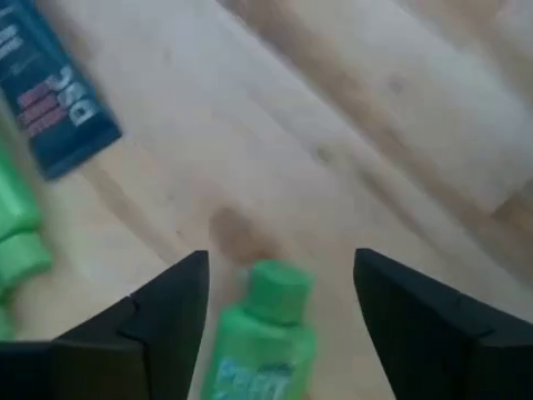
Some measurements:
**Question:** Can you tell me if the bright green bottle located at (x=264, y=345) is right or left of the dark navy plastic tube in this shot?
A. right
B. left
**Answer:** A.

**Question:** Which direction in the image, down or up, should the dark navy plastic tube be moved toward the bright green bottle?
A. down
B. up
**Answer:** A.

